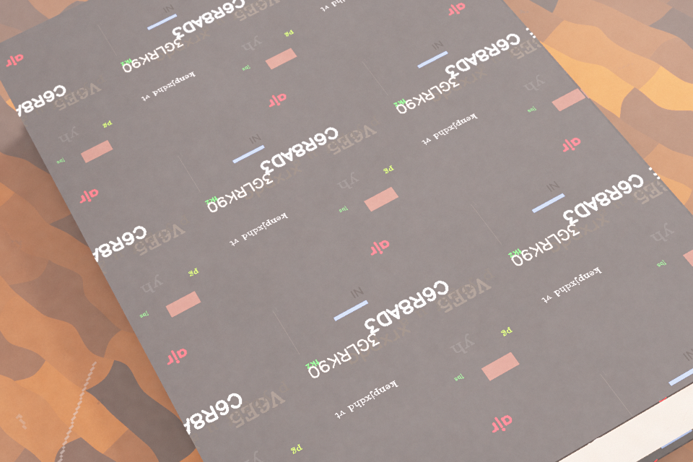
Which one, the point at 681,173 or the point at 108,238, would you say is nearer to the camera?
the point at 108,238

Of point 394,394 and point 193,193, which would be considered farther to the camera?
point 193,193

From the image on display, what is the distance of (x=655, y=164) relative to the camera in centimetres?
35.7

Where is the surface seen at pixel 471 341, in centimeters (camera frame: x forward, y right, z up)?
(29.9, 2.7, -2.4)

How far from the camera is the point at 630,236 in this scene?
30.8 cm

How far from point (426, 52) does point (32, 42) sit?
10.6 cm

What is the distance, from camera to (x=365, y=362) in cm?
29.9

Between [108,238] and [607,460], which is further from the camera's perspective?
[108,238]

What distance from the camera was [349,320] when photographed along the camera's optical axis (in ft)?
1.00

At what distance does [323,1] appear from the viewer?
0.36 meters

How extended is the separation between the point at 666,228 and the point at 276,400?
0.10 meters

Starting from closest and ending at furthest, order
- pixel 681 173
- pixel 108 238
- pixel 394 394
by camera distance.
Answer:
pixel 394 394 → pixel 108 238 → pixel 681 173

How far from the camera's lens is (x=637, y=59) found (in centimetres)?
37.7

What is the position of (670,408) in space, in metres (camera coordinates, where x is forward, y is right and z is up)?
(0.298, 0.071, -0.039)

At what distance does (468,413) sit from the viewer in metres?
0.29

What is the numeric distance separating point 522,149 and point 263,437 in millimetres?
93

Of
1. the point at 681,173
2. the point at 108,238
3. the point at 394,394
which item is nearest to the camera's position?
the point at 394,394

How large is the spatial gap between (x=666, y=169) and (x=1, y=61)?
6.97 inches

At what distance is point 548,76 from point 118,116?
0.11 metres

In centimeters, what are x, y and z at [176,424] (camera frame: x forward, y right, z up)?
(33.4, -4.1, -4.7)

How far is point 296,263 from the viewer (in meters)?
0.32

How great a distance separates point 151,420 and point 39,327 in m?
0.04

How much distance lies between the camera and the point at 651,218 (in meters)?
0.31
